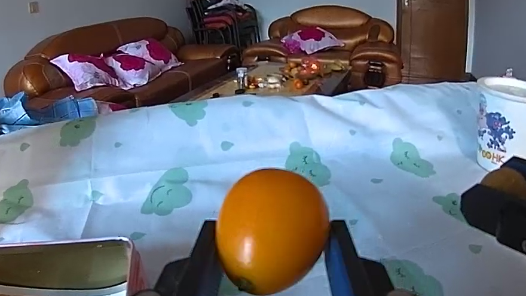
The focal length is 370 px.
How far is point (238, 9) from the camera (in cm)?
405.5
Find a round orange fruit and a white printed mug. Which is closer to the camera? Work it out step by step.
Round orange fruit: pixel (272, 225), depth ≈ 9.8 cm
White printed mug: pixel (515, 116), depth ≈ 32.1 cm
Comparison: 9.8 < 32.1
Answer: round orange fruit
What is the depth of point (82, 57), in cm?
225.4
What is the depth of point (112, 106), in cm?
158.6
